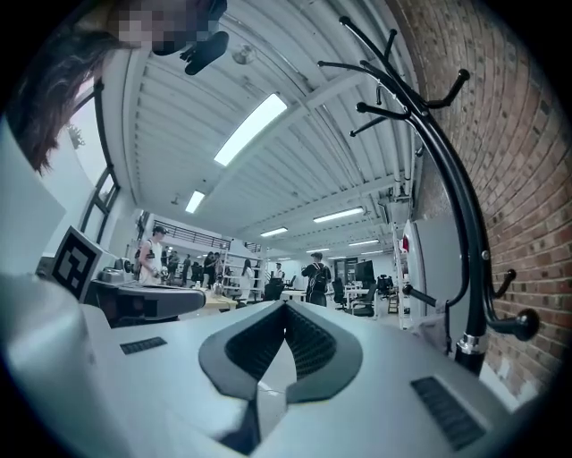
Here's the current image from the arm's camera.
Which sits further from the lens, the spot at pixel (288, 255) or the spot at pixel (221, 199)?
the spot at pixel (288, 255)
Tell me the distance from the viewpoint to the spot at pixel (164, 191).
2.75 m
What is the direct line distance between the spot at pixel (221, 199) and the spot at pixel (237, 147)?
2.09 m
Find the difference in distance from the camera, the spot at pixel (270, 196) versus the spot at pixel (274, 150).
1.17 m
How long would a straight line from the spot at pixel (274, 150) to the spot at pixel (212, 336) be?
2.27 m
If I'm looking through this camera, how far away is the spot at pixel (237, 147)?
1.42 m
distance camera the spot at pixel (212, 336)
0.06 m
